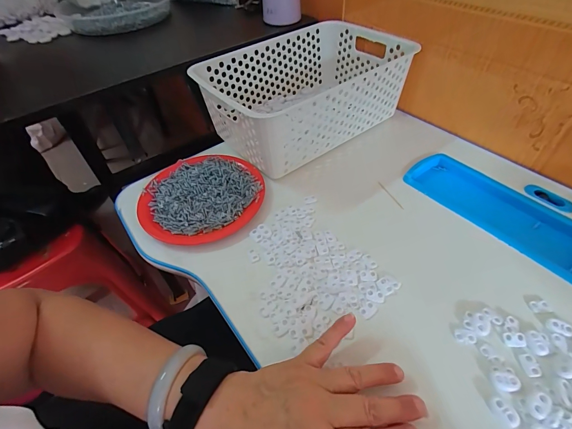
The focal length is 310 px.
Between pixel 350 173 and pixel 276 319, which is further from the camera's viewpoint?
pixel 350 173

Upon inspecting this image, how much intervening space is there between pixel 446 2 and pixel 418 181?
9.30 inches

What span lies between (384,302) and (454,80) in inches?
13.58

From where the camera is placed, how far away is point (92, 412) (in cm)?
35.3

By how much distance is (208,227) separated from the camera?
0.396m

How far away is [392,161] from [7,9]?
88.0 centimetres

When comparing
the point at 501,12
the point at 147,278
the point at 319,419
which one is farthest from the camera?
the point at 147,278

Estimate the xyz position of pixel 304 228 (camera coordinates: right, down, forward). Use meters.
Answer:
(0.023, 0.018, 0.389)

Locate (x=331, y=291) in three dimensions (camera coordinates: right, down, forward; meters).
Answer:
(0.048, 0.081, 0.327)

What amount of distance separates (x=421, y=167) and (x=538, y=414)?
30.9cm

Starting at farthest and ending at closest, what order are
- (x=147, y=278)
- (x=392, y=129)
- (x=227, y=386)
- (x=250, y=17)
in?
(x=147, y=278) > (x=250, y=17) > (x=392, y=129) > (x=227, y=386)

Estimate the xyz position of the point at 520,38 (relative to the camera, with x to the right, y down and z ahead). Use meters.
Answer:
(0.274, -0.205, 0.364)

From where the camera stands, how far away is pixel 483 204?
1.405ft

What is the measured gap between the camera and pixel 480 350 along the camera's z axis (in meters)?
0.278

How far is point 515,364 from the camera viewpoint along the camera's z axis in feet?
0.881

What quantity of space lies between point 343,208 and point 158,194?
0.254 m

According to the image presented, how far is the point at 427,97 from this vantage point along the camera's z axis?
497 mm

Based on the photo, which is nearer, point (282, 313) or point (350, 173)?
point (282, 313)

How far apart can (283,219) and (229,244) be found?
7.5 cm

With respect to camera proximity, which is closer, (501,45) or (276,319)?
(276,319)

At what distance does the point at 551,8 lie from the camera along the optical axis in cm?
33.1

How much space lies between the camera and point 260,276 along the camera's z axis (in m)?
0.348

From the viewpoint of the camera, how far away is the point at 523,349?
0.275 metres
